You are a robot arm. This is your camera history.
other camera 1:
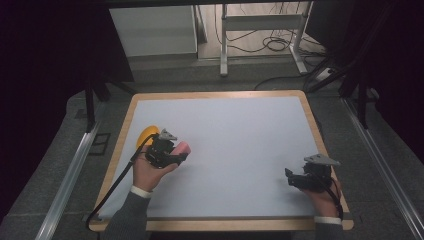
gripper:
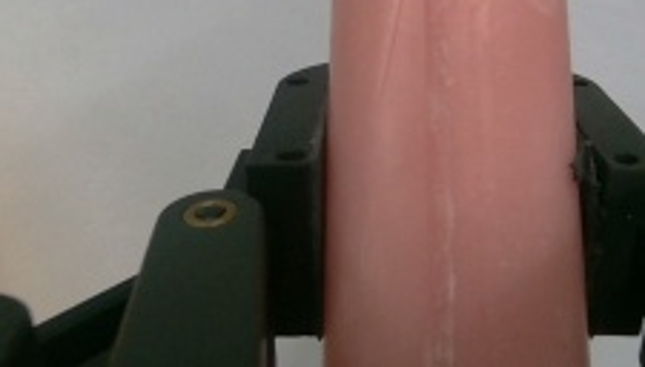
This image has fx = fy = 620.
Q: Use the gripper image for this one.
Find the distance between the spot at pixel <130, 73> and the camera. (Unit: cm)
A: approx. 21 cm
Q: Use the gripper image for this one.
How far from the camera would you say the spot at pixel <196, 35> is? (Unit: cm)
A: approx. 21 cm
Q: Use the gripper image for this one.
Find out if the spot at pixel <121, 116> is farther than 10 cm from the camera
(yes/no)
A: yes
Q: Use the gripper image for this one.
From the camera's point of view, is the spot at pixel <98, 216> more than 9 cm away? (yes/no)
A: yes
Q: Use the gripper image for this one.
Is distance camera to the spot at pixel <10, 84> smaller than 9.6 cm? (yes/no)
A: no
